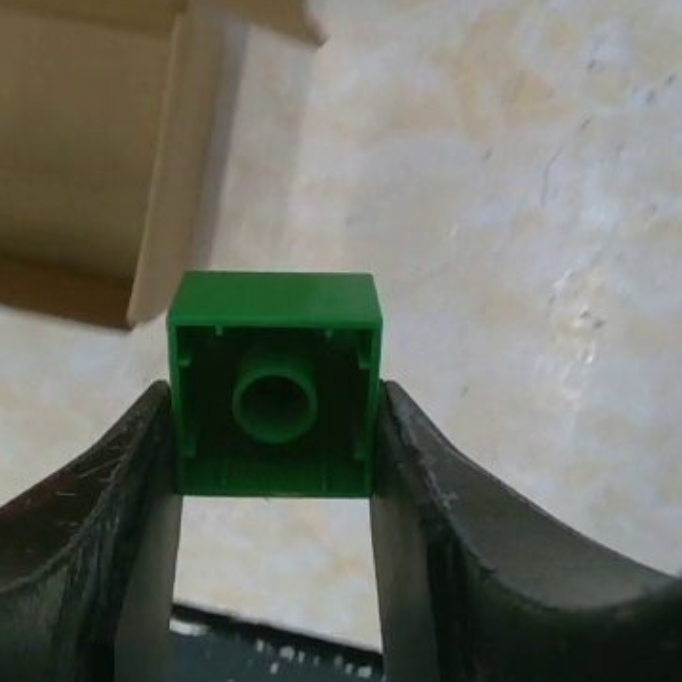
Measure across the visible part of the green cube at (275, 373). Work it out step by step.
Actual size: about 3.7 cm
Edge pixels: (275, 273), (275, 496)
Apparent size = 496 - 273 = 223 px
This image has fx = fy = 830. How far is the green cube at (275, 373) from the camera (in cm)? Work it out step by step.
Depth = focal length * actual size / apparent size = 830 * 3.7 / 223 = 13.8 cm
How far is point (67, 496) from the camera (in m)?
0.092
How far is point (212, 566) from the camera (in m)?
0.310
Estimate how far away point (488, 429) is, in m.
0.288
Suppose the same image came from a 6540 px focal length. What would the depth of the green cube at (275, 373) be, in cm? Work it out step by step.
Depth = focal length * actual size / apparent size = 6540 * 3.7 / 223 = 108.5 cm
